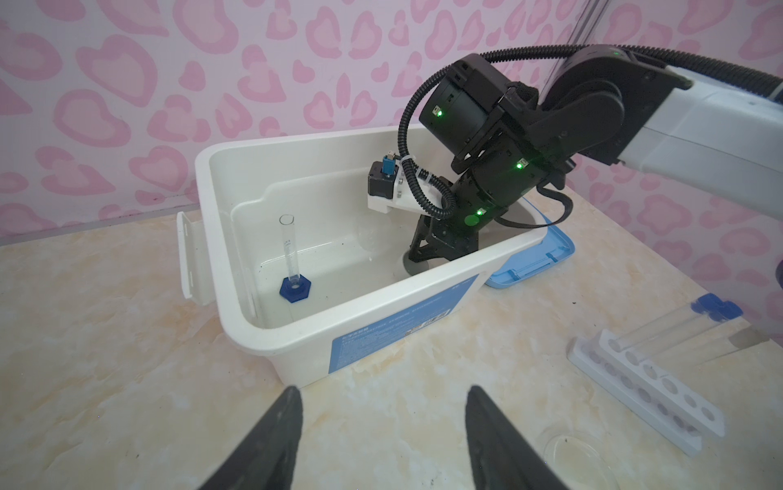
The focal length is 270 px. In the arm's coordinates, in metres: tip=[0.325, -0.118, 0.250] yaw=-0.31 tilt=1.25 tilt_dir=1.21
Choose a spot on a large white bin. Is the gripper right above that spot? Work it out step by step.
Large white bin: at (300, 176)
Spot straight below the gripper: (338, 488)
Offset right in the image ≈ -0.086 m
Offset up in the image ≈ 0.282 m
Image right, in the arm's axes = (cos(yaw), sin(yaw)) = (cos(-0.31), sin(-0.31)) = (0.952, -0.305)
Image up, in the arm's axes = (-sin(yaw), cos(yaw)) = (0.305, 0.952)
Move = offset right × image right + offset up × image up = -0.086 × (0.952, -0.305) + 0.282 × (0.305, 0.952) = (0.004, 0.295) m
Goal = tip + move = (0.325, -0.118) + (0.004, 0.295) = (0.329, 0.177) m
Distance to move = √(0.004² + 0.295²) = 0.295 m
Lined up (within 0.02 m)? 0.295 ≥ 0.02, so no
